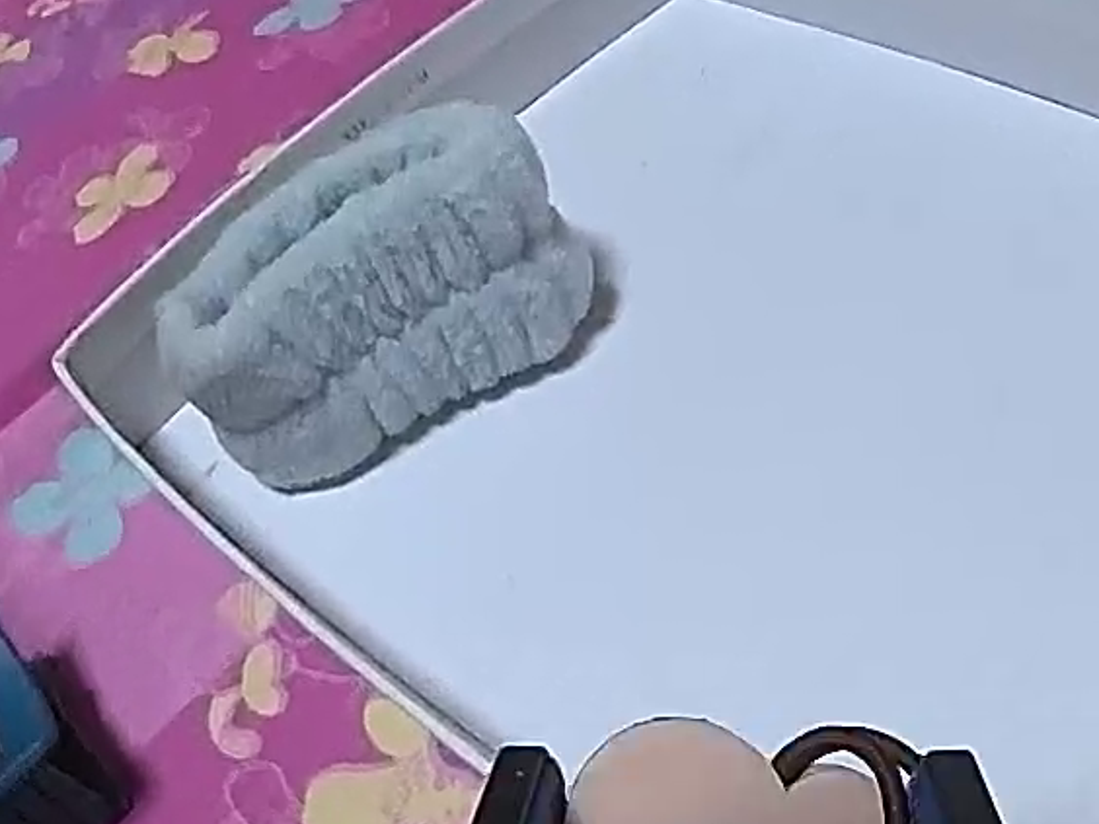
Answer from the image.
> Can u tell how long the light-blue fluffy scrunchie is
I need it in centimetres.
approximately 7.7 centimeters
